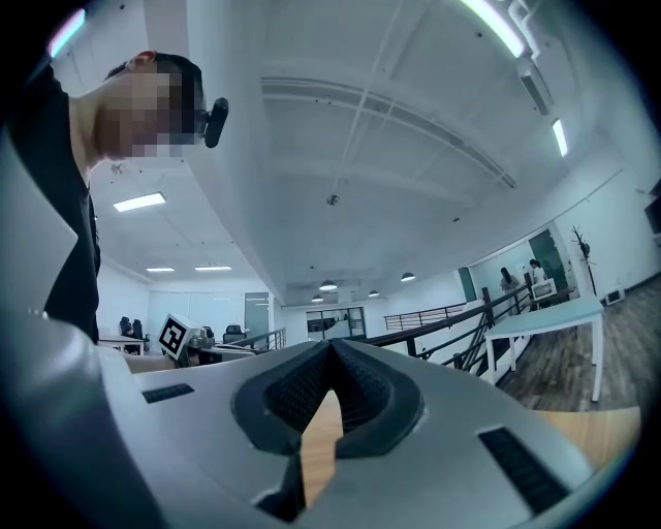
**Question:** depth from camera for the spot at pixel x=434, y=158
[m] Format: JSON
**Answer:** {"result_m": 2.27}

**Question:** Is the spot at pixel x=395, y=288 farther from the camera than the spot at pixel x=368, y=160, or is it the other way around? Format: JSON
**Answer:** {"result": "spot at pixel x=395, y=288"}

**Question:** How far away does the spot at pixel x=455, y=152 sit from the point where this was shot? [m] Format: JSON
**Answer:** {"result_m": 2.08}

